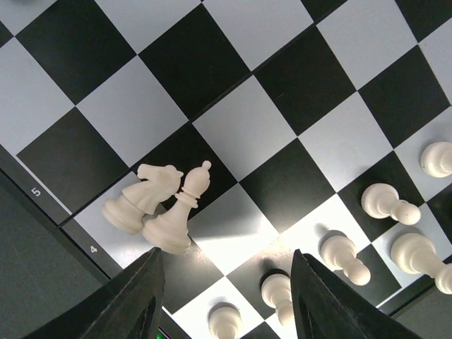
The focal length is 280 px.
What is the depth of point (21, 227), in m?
0.130
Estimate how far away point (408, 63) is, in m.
0.115
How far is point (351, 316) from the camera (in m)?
0.054
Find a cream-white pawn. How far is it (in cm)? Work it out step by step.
Position in the image: (380, 201)
Opposite edges: (361, 197), (419, 209)
Apparent size = √((419 − 361)² + (209 − 197)²) = 59 px
Physical size ≈ 2.3 cm
Distance = focal length × physical size ÷ apparent size = 280 × 2.3 ÷ 59 = 10.9 cm
